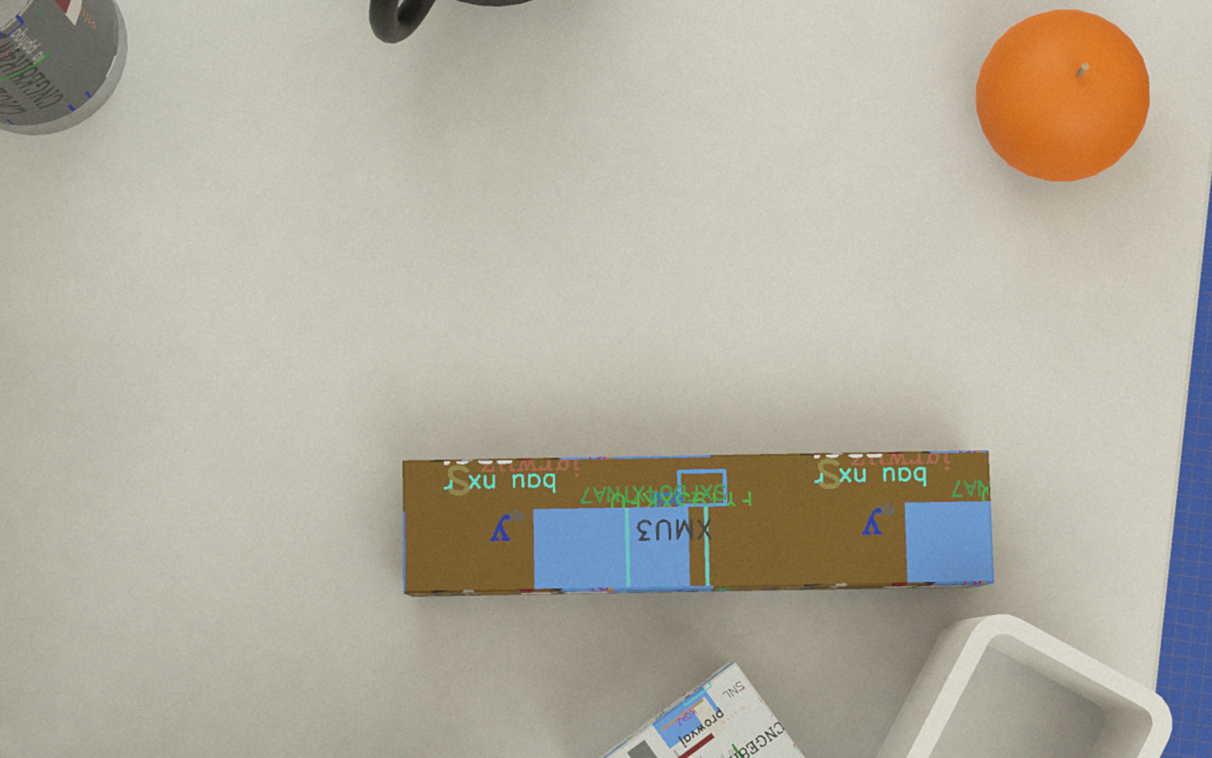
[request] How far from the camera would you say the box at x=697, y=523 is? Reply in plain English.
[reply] Around 75 cm.
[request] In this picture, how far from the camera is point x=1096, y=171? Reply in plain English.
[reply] Close to 77 cm.
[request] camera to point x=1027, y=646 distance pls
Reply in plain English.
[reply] Its depth is about 72 cm.
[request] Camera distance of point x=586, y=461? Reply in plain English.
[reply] I'd say 75 cm.
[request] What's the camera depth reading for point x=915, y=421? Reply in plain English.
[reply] I'd say 79 cm.
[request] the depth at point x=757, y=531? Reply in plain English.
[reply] 75 cm or so.
